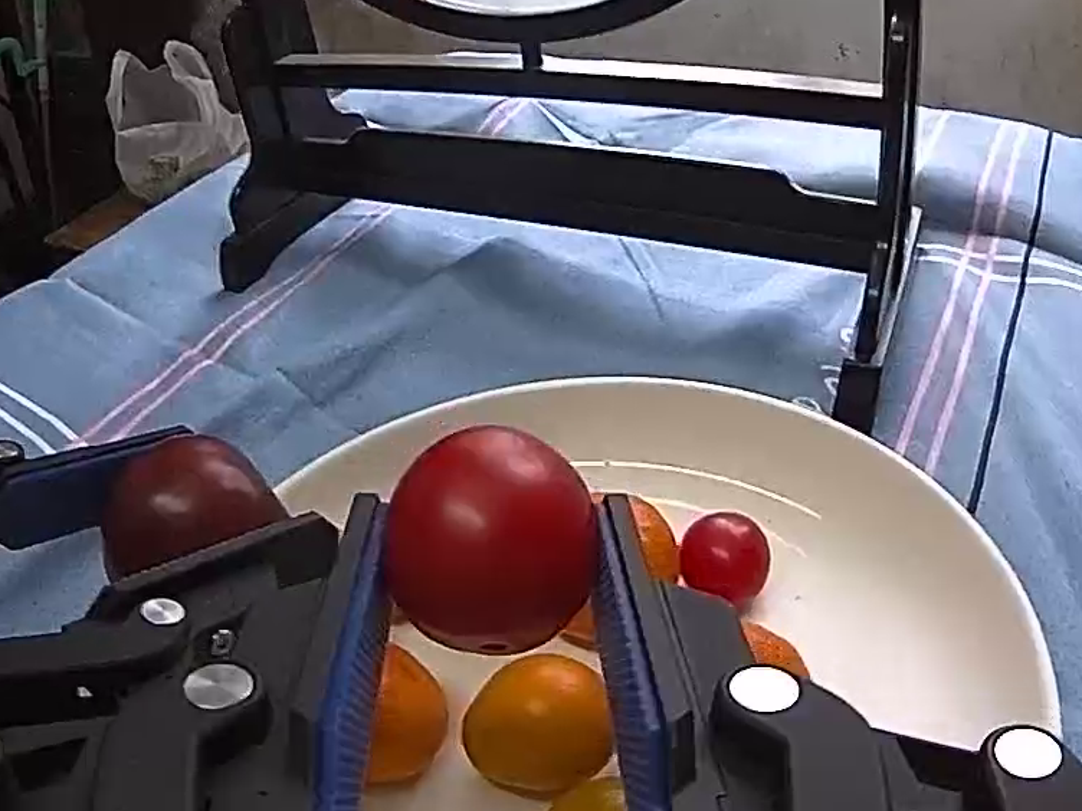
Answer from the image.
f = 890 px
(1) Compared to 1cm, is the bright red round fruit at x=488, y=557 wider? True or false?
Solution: true
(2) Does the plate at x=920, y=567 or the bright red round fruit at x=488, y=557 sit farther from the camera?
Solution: plate
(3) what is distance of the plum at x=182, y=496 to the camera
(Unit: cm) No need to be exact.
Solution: 16
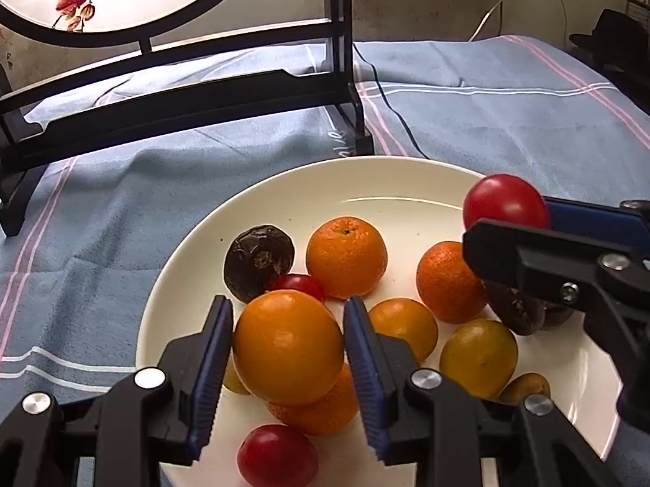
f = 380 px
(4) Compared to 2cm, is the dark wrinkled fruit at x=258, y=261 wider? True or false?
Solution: true
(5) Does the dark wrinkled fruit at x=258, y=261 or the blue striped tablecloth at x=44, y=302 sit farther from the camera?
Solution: blue striped tablecloth
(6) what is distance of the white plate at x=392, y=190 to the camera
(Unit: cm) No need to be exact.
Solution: 26
